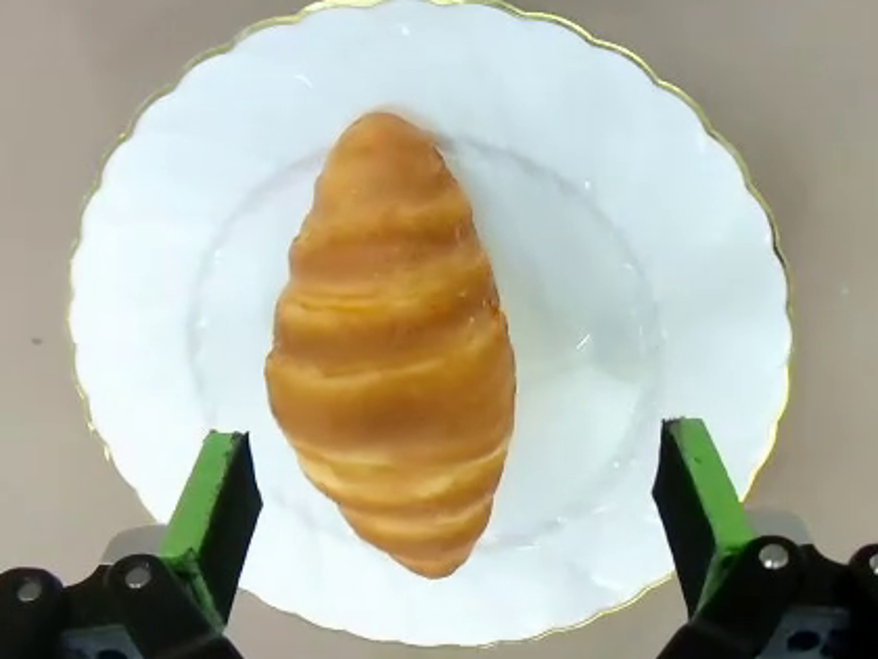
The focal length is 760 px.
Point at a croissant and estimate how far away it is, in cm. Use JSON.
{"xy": [391, 360], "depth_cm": 18.4}
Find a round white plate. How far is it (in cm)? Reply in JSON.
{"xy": [624, 224], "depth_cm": 20.2}
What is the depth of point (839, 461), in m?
0.228
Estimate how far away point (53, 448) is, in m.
0.259
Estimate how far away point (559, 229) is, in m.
0.206
